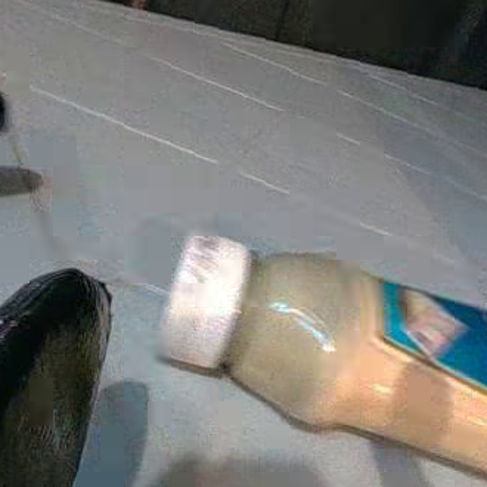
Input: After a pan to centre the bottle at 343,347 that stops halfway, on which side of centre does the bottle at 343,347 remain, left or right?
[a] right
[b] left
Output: a
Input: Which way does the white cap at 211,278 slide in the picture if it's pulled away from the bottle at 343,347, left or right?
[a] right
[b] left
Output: b
